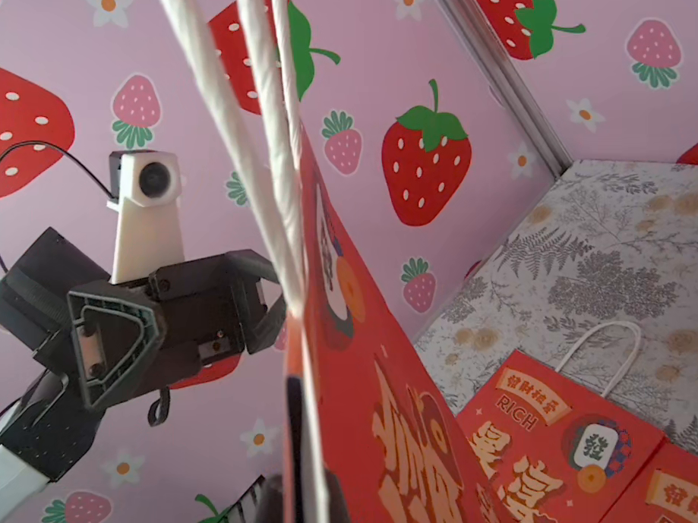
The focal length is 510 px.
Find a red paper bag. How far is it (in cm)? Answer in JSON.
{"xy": [561, 448], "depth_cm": 53.3}
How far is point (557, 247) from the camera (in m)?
0.753
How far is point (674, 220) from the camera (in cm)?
64.6
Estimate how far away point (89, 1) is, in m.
0.686
